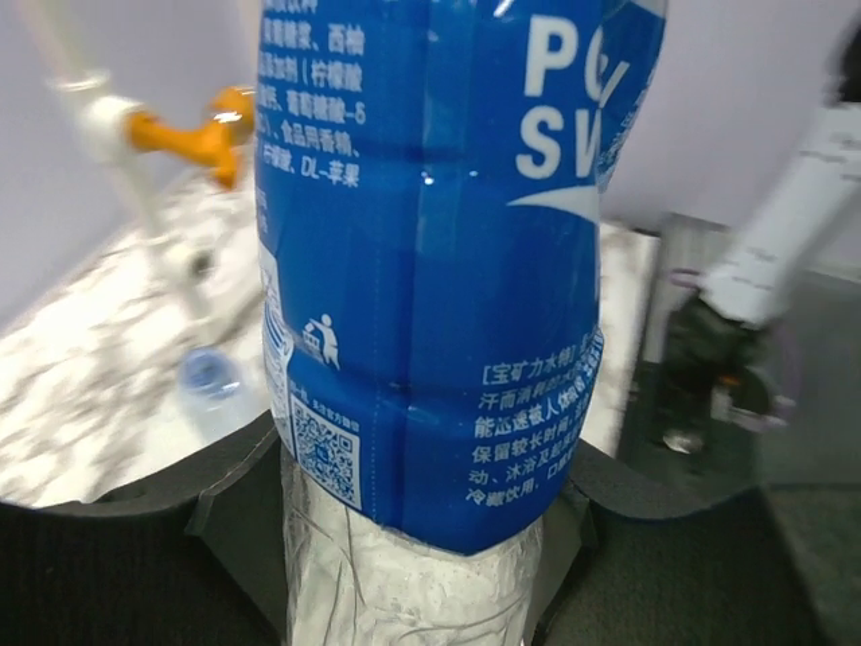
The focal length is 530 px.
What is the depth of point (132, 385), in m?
0.59
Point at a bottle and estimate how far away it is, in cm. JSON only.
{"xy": [432, 167], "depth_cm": 5.4}
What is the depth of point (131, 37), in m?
0.68
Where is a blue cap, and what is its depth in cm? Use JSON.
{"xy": [207, 373], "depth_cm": 40.5}
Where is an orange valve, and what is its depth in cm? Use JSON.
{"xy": [207, 147], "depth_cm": 37.5}
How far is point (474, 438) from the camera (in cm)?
6.6
